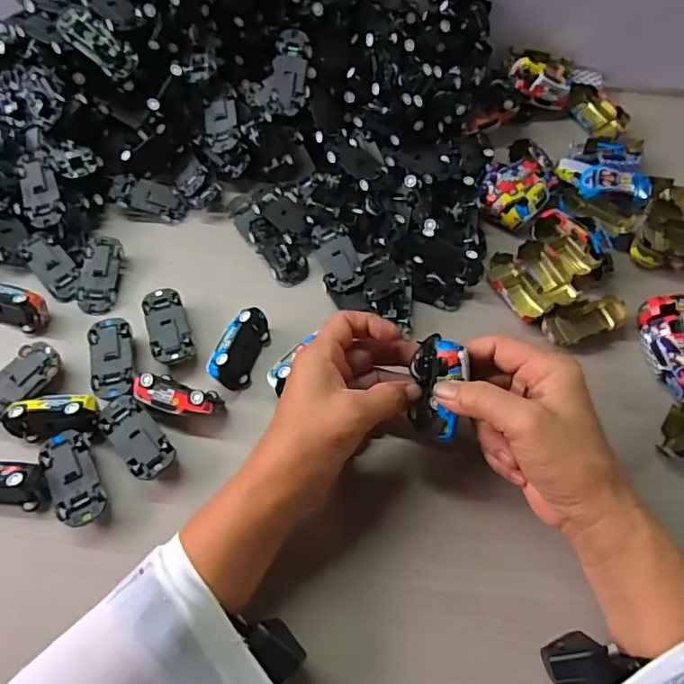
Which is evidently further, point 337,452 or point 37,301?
point 37,301

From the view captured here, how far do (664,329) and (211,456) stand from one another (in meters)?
0.340

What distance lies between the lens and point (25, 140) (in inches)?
17.79

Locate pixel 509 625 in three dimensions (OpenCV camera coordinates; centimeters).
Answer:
(10.0, 17.0, 32.3)

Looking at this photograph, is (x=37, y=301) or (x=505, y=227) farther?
(x=505, y=227)

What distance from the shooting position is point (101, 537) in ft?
1.135

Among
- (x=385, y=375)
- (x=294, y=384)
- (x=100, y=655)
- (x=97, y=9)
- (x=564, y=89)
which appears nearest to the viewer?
(x=100, y=655)

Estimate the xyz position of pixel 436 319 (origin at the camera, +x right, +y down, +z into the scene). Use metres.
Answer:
(0.074, -0.017, 0.427)

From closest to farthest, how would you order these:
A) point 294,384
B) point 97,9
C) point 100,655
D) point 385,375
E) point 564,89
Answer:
point 100,655
point 294,384
point 385,375
point 97,9
point 564,89

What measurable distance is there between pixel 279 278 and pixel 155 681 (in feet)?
0.915

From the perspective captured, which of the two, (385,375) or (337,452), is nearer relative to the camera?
(337,452)

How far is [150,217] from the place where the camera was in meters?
0.468

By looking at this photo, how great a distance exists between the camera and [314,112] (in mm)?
447

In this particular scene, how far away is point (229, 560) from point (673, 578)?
8.82 inches

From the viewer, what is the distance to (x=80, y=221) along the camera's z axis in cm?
44.1

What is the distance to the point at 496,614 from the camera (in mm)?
327

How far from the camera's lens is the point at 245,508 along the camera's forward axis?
29.3 cm

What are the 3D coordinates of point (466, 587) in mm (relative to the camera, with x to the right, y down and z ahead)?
(77, 152, 335)

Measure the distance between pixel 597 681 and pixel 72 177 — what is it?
0.496 metres

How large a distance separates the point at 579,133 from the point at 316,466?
0.423 metres

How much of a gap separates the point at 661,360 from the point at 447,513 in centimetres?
19.3

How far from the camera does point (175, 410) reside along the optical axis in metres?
0.364

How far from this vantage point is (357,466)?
36.9 centimetres
